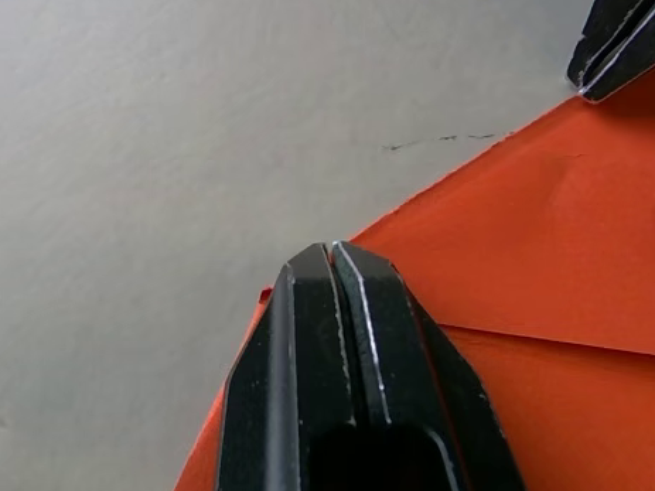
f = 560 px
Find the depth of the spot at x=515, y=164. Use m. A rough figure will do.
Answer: Maybe 0.10 m.
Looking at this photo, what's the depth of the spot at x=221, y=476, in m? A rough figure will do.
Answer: Approximately 0.06 m.
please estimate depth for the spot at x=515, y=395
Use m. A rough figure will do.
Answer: I'd say 0.09 m.
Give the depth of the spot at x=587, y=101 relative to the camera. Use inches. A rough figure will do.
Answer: Estimated at 4 in.
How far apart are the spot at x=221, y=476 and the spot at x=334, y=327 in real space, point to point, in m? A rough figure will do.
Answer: It's about 0.02 m.
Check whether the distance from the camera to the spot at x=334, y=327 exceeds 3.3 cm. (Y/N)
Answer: Y
